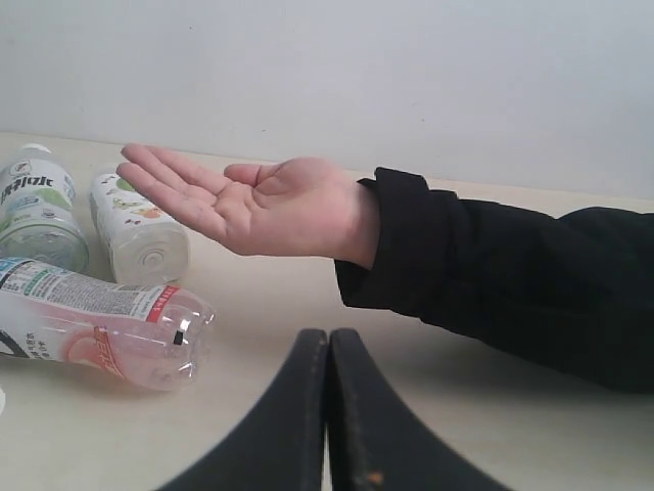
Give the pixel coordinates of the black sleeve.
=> (x=511, y=277)
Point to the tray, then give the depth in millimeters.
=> I can't tell, because I don't see any tray.
